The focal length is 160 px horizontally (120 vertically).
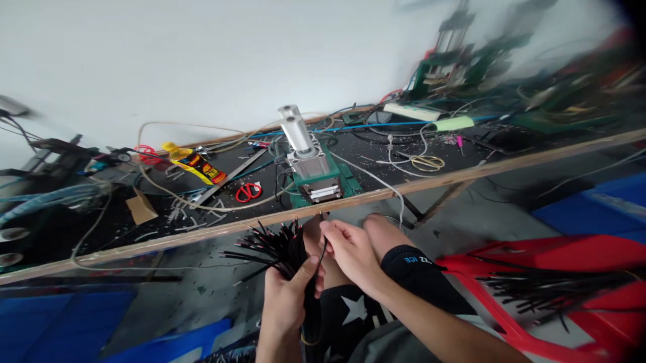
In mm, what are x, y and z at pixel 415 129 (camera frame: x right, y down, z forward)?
(354, -251, 587)

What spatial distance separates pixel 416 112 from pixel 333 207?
0.591 meters

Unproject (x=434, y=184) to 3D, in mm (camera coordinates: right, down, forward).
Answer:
(282, 13, 389)

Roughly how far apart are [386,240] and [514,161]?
1.393 ft

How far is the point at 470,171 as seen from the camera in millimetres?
381

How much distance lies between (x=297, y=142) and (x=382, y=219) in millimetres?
470

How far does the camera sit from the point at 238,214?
1.401ft

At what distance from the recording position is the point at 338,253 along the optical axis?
21.6cm

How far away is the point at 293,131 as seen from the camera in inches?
7.86

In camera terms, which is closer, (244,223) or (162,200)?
(244,223)

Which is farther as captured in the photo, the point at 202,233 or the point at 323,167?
the point at 202,233

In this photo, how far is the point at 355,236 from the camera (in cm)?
22.9

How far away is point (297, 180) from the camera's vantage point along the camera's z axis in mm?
278

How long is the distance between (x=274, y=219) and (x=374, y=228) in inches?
12.68

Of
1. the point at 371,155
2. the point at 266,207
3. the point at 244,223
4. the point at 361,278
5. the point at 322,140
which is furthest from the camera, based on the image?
the point at 371,155

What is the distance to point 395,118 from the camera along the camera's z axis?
688 millimetres

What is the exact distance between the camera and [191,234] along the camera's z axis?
1.225ft

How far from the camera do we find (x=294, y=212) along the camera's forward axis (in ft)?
1.237

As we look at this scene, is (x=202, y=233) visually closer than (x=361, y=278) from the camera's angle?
No

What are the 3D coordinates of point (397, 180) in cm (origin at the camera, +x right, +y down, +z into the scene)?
(20.4, -0.1, 41.9)

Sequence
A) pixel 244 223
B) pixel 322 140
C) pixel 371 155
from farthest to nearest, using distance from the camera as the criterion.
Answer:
pixel 371 155
pixel 244 223
pixel 322 140

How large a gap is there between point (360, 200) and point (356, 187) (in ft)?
0.153

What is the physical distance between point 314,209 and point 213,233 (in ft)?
0.813
